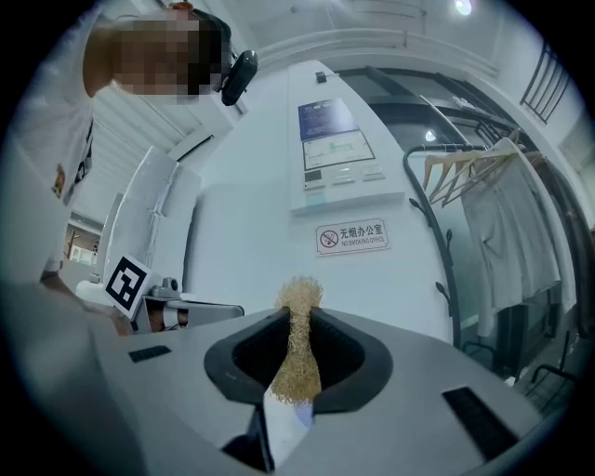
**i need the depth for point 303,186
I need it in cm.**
52.9 cm

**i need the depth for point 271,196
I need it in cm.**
61.3 cm

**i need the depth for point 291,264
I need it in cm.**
49.9 cm

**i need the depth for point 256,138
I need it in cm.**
81.1 cm

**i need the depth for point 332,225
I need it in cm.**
50.1 cm

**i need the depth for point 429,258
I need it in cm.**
35.3 cm

